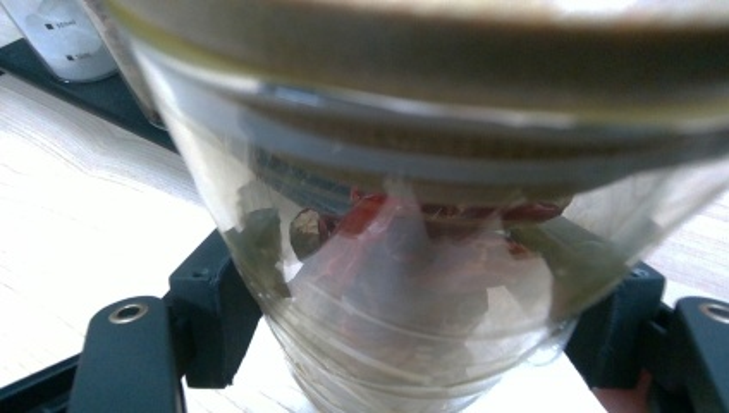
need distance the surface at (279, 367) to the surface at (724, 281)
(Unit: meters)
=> Estimated: 0.223 m.
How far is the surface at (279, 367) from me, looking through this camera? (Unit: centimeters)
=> About 16.2 cm from the camera.
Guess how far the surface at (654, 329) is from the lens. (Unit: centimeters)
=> Maybe 6.9 cm.
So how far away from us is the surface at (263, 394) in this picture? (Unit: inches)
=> 6.1 in.
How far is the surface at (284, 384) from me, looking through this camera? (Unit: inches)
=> 6.2 in.
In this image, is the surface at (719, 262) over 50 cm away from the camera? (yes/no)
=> no
